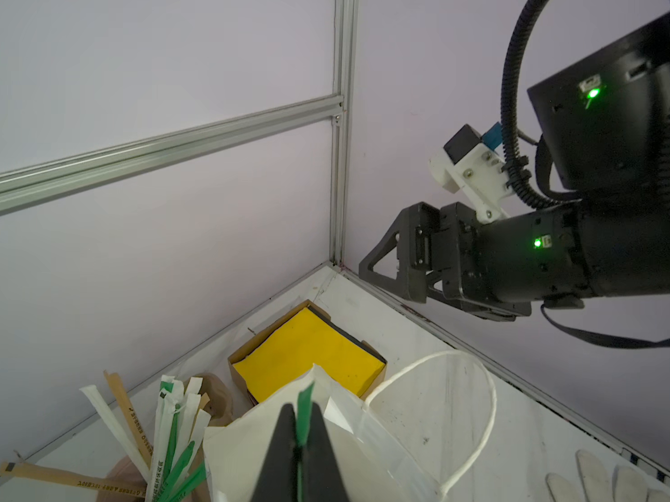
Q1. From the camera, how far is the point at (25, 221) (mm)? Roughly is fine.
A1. 336 millimetres

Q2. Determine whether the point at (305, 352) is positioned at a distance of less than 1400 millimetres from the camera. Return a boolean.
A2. True

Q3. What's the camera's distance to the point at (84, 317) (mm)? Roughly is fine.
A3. 433 millimetres

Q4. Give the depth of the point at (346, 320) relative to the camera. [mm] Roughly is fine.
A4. 689 millimetres

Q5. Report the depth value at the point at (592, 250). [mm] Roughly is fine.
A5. 182 millimetres

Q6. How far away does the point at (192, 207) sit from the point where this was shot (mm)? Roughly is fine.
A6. 501 millimetres

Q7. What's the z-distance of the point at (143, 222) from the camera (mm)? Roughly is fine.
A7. 447 millimetres

